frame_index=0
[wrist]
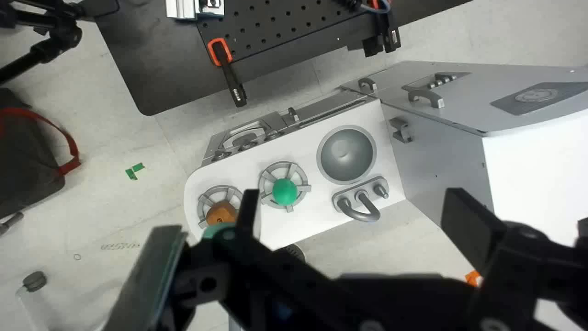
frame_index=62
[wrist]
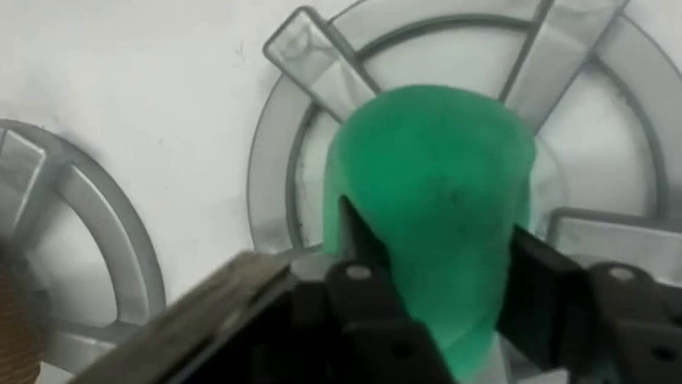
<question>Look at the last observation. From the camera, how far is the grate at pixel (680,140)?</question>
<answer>approximately 0.7 ft</answer>
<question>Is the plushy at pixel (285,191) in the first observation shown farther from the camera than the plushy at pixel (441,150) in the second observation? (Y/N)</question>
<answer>Y</answer>
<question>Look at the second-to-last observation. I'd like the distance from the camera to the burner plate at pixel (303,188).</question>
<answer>approximately 2.9 ft</answer>
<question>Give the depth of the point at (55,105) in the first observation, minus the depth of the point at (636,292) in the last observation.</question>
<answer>3.4 ft</answer>
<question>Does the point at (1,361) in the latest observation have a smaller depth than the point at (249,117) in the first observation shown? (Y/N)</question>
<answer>Y</answer>
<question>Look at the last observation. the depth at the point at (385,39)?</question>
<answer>approximately 0.7 ft</answer>
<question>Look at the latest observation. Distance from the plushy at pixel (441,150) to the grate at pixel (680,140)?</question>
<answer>approximately 0.3 ft</answer>
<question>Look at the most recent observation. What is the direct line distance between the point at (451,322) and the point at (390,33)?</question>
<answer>approximately 0.3 ft</answer>
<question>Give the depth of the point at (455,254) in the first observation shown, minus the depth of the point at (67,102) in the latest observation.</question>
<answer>4.4 ft</answer>
